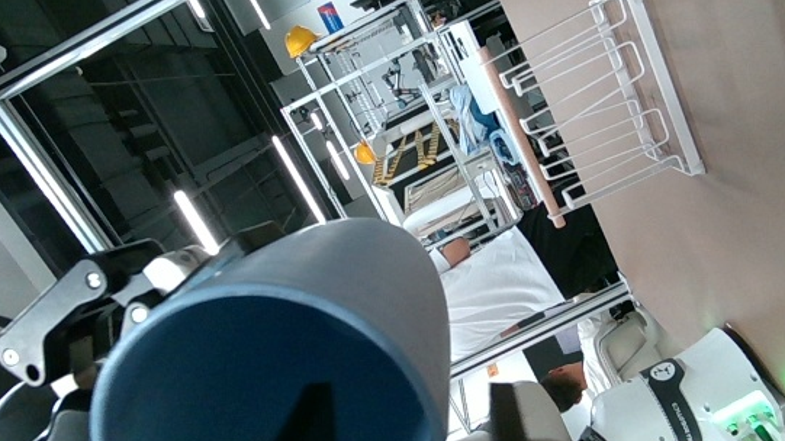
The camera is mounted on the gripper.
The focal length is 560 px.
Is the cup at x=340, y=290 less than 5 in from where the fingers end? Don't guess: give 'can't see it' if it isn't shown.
yep
